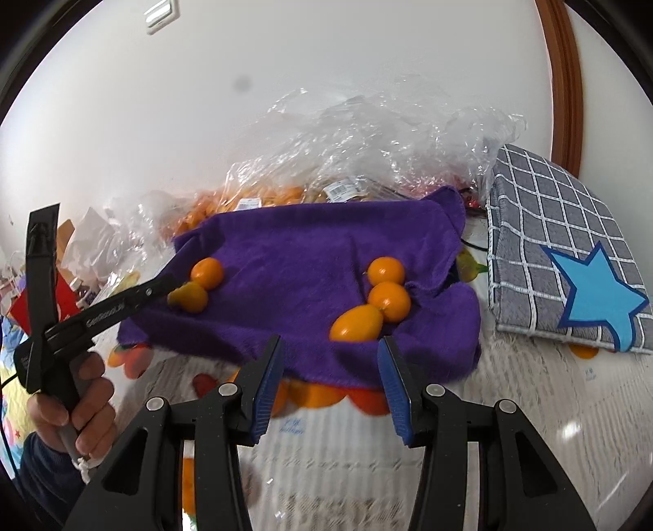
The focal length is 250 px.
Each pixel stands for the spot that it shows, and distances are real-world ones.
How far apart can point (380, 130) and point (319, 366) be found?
13.23 inches

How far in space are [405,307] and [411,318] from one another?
0.016 m

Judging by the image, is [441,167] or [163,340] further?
[441,167]

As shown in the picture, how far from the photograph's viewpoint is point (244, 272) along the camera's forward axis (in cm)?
28.7

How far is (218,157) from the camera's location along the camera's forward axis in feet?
1.459

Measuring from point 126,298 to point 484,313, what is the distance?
11.34 inches

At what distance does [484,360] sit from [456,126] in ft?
0.864

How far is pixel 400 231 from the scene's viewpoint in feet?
0.952

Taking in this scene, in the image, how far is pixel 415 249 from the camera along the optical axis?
26.5 centimetres

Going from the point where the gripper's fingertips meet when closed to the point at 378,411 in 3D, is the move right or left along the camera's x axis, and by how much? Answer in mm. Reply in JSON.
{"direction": "right", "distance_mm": 31}

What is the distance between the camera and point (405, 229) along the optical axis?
0.945 feet

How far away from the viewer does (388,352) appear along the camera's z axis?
93mm

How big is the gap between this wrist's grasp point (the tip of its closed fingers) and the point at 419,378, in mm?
60

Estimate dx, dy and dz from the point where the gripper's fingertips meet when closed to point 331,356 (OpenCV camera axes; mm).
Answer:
(-1, 15, 28)

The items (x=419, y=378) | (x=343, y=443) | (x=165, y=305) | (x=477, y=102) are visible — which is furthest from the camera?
(x=477, y=102)

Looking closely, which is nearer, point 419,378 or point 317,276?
point 419,378

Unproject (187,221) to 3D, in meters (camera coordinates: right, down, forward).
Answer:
(-0.264, -0.103, 0.401)

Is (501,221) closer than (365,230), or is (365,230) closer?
(501,221)

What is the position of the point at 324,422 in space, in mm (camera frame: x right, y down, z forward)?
(-4, 99, 152)

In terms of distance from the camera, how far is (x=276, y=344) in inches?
4.00

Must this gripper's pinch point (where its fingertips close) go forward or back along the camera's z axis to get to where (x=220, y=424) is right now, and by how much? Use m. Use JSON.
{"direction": "back", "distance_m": 0.073}

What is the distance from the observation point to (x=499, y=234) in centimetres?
22.6

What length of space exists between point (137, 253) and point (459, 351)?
19.05 inches

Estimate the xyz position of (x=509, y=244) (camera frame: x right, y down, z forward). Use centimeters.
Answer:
(18.8, -3.5, 21.4)

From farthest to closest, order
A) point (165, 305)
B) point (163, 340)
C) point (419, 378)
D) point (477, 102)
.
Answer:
point (477, 102)
point (165, 305)
point (163, 340)
point (419, 378)

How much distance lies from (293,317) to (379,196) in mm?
201

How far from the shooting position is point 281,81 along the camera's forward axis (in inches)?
13.65
